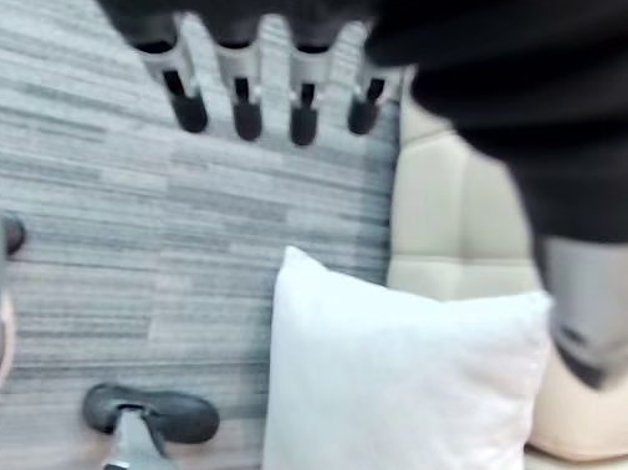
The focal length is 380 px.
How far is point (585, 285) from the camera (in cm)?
12.9
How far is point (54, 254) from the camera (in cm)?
51.4
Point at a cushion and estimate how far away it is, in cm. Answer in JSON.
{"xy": [402, 392], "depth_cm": 38.0}
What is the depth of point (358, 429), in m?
0.404
